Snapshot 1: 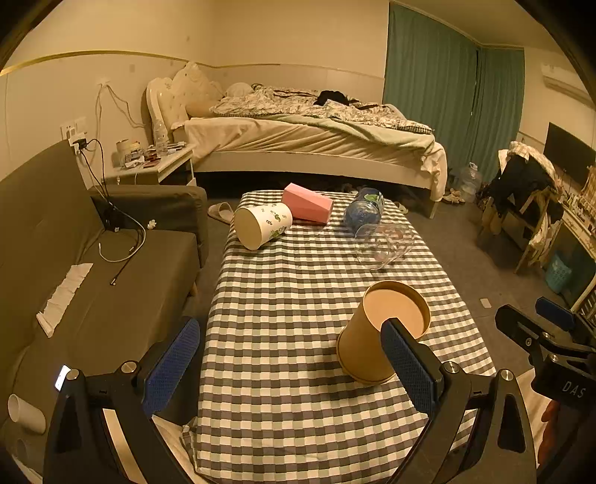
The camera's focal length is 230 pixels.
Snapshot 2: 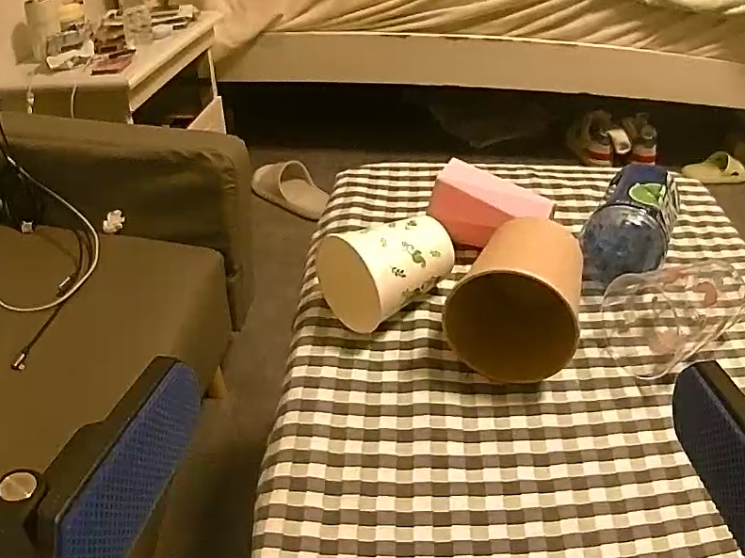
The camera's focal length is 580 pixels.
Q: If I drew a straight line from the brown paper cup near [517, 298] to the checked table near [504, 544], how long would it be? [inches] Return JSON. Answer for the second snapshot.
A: {"estimate_in": 6.6}
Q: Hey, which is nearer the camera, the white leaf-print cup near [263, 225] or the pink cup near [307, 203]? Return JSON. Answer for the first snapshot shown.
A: {"estimate": "white leaf-print cup"}
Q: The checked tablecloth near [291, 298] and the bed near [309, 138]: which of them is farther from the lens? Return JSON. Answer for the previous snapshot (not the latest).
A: {"estimate": "bed"}
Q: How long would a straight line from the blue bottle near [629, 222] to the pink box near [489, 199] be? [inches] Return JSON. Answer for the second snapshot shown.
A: {"estimate_in": 4.4}
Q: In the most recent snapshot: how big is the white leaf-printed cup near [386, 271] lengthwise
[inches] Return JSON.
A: {"estimate_in": 3.9}
